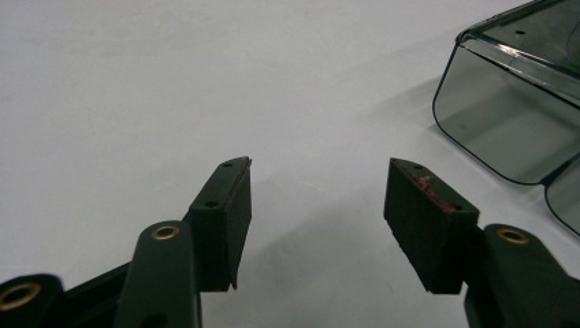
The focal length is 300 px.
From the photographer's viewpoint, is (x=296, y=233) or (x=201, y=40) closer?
(x=296, y=233)

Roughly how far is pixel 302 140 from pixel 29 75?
0.187m

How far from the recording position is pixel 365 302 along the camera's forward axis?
0.103 metres

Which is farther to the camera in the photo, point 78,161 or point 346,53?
point 346,53

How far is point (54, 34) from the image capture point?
0.742ft

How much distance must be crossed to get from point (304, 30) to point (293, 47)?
2.5 centimetres

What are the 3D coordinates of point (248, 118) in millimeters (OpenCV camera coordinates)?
(-22, -25, 164)

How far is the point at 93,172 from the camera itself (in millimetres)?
141

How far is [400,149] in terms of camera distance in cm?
14.8

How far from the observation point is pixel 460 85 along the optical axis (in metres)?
0.136

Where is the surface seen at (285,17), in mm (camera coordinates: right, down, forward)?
(-3, -118, 238)

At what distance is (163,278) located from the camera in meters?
0.053

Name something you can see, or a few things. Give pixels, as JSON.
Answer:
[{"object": "clear box", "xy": [519, 108]}]

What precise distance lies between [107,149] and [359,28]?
0.629 feet

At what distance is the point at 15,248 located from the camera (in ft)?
0.385

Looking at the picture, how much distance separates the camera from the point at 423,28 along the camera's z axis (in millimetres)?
226

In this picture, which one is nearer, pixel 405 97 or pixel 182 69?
pixel 405 97

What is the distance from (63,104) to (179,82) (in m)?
0.068
